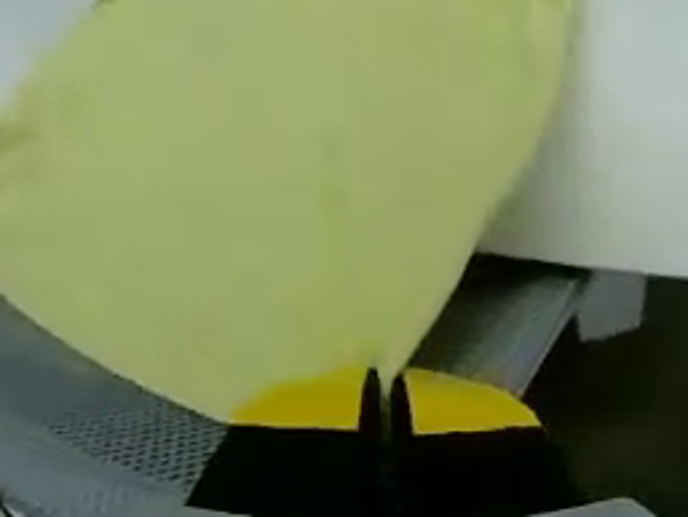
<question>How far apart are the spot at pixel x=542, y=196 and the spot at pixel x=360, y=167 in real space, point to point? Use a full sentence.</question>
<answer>A straight line from the spot at pixel x=542, y=196 to the spot at pixel x=360, y=167 would be 3.0 in long.</answer>
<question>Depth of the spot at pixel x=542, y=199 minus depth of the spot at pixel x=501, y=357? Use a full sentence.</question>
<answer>With the spot at pixel x=501, y=357 set to zero depth, the spot at pixel x=542, y=199 sits at 1.4 in.</answer>
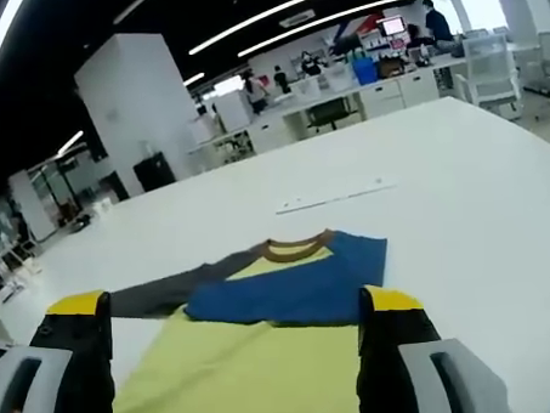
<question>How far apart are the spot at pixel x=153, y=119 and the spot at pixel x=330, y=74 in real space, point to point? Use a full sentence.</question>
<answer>A straight line from the spot at pixel x=153, y=119 to the spot at pixel x=330, y=74 would be 81.2 in long.</answer>
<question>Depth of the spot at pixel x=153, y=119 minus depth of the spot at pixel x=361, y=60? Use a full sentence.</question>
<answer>With the spot at pixel x=361, y=60 set to zero depth, the spot at pixel x=153, y=119 sits at 23.3 in.</answer>
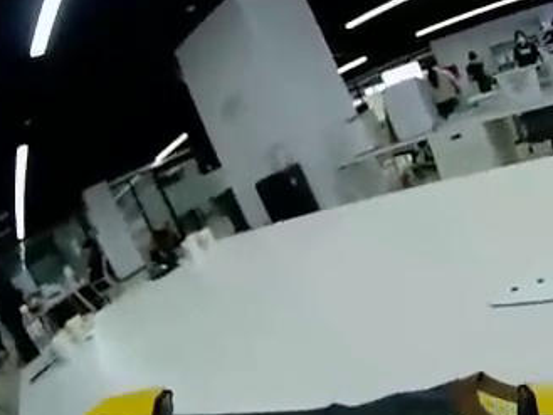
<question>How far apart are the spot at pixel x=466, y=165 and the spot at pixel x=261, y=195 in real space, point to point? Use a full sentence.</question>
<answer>A straight line from the spot at pixel x=466, y=165 to the spot at pixel x=261, y=195 would be 62.5 in long.</answer>
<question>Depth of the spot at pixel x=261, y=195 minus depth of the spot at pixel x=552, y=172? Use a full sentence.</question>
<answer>With the spot at pixel x=552, y=172 set to zero depth, the spot at pixel x=261, y=195 sits at 90.5 in.</answer>
